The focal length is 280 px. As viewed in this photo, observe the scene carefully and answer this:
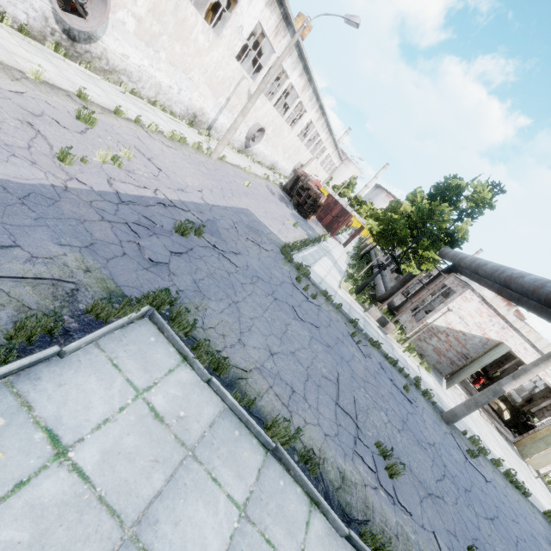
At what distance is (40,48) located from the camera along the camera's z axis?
10570 mm

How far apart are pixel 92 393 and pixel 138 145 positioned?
9552 millimetres

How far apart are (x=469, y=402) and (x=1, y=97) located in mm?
17671

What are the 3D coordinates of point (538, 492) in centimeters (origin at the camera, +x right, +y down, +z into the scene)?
(1293, 1065, 1355)

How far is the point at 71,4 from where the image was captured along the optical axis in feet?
51.7

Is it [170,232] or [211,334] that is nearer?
[211,334]

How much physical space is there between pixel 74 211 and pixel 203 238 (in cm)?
339

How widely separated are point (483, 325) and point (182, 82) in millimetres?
23556

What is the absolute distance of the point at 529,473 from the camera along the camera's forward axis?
15.0 meters

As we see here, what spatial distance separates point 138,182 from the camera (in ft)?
26.1

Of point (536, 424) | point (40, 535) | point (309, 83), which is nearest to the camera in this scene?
point (40, 535)

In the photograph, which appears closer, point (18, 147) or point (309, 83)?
point (18, 147)

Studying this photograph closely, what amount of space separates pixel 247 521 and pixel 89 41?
700 inches

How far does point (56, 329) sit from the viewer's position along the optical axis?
341 cm

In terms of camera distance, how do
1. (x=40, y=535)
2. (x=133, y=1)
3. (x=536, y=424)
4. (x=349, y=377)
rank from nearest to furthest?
(x=40, y=535), (x=349, y=377), (x=133, y=1), (x=536, y=424)

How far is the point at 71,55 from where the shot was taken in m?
12.0

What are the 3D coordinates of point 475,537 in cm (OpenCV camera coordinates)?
(493, 646, 679)

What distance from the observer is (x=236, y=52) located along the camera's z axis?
728 inches

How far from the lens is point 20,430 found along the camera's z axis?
2672mm

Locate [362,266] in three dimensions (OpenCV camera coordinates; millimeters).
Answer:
(8767, -907, 27641)

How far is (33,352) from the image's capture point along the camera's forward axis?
321cm

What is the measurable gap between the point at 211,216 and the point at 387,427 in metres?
8.86

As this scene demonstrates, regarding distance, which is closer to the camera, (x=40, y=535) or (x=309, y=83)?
(x=40, y=535)
